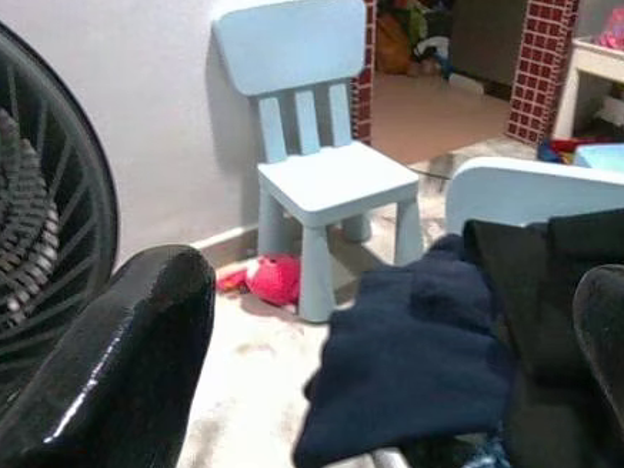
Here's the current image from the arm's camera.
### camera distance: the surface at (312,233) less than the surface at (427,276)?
no

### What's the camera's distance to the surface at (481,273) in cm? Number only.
39.7

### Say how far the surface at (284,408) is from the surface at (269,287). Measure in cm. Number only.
31.9

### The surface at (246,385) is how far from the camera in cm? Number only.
118.8

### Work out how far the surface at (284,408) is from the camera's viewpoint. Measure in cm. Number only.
113.2

